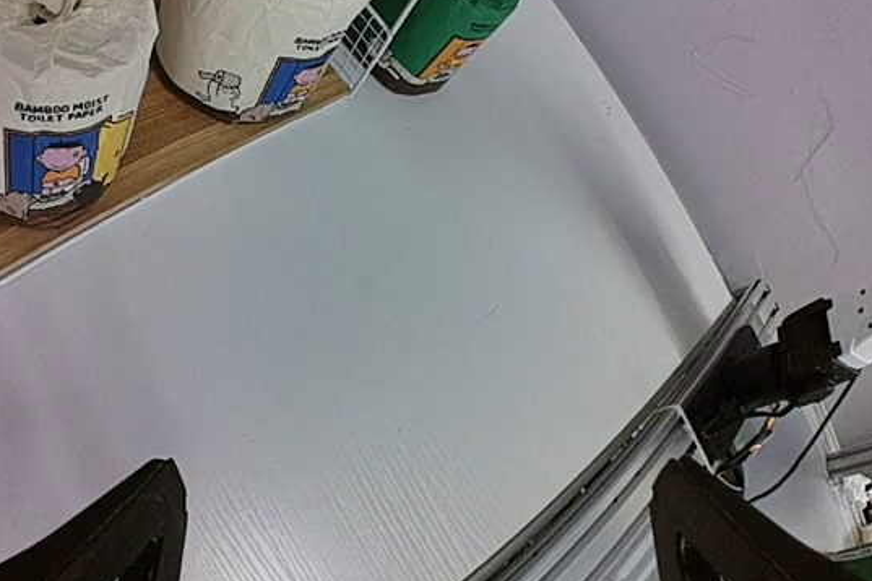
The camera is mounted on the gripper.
### Does a rightward nudge carry the white roll seen at (44,28) toward the centre or away from the centre of the image?
Toward the centre.

### Which side of the gripper, from the camera's view, would a correct description put the white roll seen at (44,28) on, right or left?
Left.

